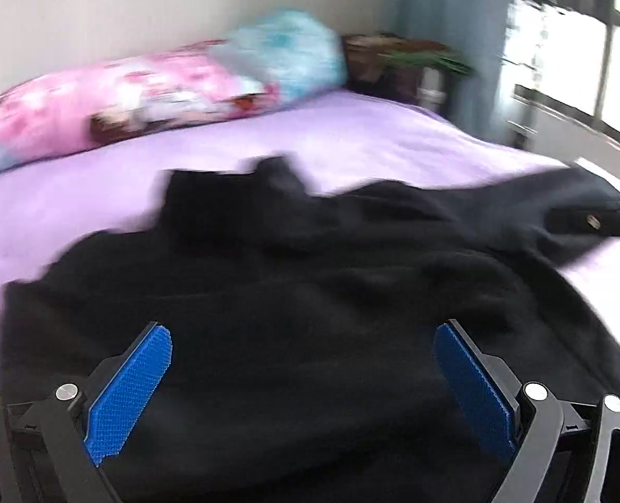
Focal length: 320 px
1. Distance from camera to the spot at (185,223): does it exceed 20 cm?
yes
2. Does the camera see the spot at (386,454) at a greater distance than the spot at (214,60)?
no
3. From the camera, how far is the spot at (484,25)? Round it.
76 cm
4. The spot at (214,60) from the spot at (218,329), distance? Round it.
77 cm
5. What's the depth to the spot at (218,329)? Round it.
22 cm
6. Guess how far the spot at (285,284) is from the lens. Round it.
27 cm
7. How much distance separates the camera from the spot at (542,179)? Round it.
40 cm
